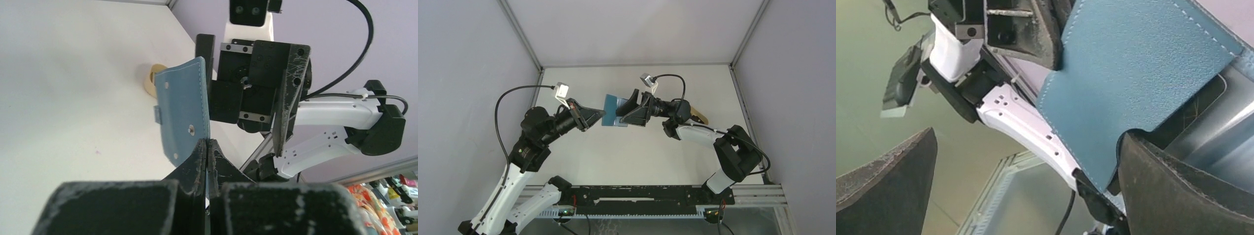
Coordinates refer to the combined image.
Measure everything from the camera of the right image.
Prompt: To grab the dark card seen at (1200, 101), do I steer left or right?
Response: right

